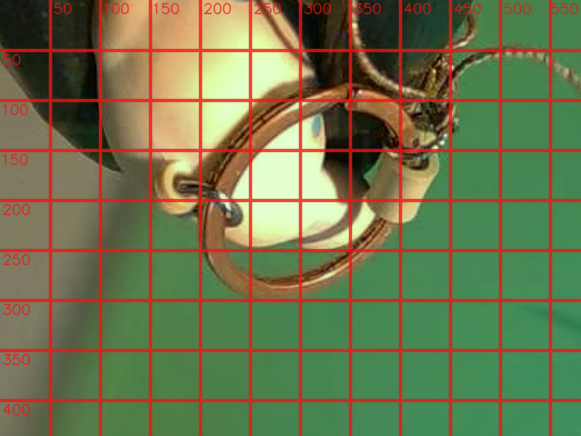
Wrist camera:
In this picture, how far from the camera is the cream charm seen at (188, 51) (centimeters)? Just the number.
6.4

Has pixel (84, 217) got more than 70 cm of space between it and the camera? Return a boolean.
False

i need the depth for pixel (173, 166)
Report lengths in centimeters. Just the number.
6.7

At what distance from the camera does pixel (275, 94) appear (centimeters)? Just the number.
6.7

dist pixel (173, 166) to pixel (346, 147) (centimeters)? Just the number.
2.5

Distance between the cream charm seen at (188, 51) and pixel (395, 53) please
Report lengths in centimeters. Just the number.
2.3

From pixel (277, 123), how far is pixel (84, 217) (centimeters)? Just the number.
40.3

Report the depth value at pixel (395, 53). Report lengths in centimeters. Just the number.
6.5

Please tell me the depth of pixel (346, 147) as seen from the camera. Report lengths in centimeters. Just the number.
8.0

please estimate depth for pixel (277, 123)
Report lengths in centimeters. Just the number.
6.5

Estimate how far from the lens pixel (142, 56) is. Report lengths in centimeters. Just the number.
6.5

